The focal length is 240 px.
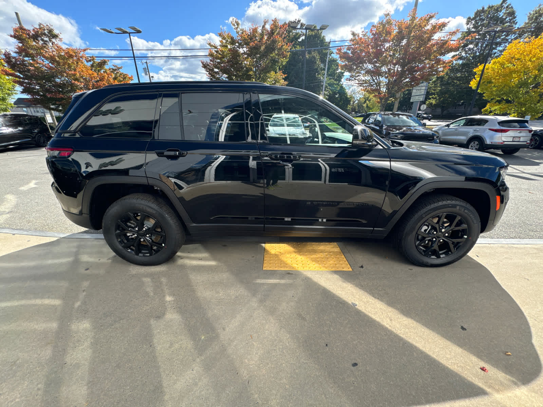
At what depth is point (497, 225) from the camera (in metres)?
3.76

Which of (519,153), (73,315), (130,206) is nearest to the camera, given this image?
(73,315)

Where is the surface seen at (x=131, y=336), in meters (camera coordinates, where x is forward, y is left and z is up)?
(1.79, 1.05, -1.00)

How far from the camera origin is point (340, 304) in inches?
83.5

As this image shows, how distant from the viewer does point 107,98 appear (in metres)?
2.32

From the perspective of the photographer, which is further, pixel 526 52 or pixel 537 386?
pixel 526 52

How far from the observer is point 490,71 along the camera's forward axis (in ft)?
41.5

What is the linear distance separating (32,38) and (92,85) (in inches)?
138

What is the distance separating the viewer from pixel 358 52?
15.0 meters

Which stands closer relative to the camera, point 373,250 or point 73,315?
point 73,315

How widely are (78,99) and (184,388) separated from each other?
278 cm

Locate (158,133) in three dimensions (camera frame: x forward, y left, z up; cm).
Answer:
(229, 108, 67)

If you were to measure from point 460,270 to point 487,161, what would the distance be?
118 centimetres

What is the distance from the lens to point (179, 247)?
261 centimetres

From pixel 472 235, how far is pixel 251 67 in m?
15.8

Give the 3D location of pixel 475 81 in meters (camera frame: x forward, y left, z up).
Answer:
(14.91, -12.73, 7.63)

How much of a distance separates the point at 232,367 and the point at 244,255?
139 cm

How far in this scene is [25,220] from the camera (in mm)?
3736

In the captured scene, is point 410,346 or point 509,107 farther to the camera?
point 509,107

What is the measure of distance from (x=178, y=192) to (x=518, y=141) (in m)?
11.9

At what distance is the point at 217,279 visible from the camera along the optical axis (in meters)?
2.43

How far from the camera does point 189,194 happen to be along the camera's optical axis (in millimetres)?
2348

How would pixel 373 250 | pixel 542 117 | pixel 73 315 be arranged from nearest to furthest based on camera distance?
pixel 73 315 → pixel 373 250 → pixel 542 117
